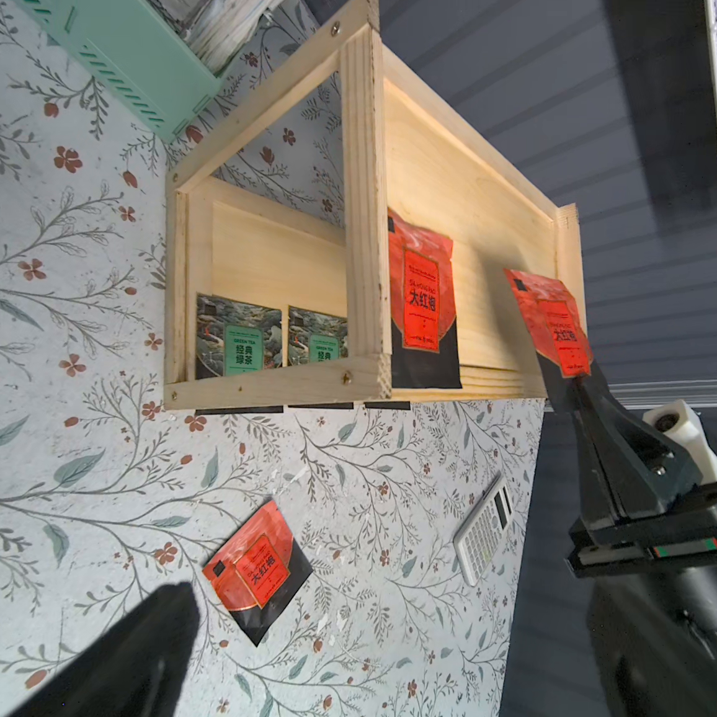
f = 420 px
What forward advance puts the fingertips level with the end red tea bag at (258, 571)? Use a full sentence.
Only counting the approach direction, the end red tea bag at (258, 571) is forward of the fingertip plane by 19cm.

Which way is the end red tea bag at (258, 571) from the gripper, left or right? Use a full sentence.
To line up with the end red tea bag at (258, 571), the gripper must shift left.

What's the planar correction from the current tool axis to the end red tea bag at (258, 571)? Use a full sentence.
The in-plane displacement from the gripper axis to the end red tea bag at (258, 571) amounts to 12cm to the left and 23cm down.

